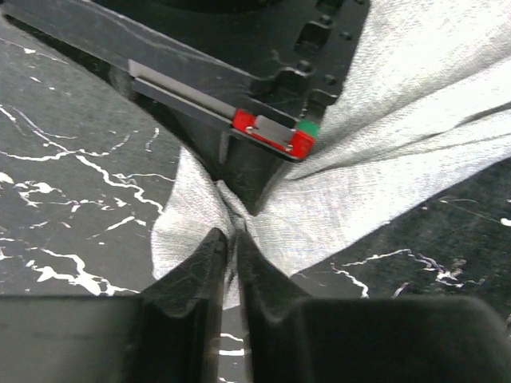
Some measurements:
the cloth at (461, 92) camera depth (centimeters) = 14.8
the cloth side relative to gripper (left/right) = right
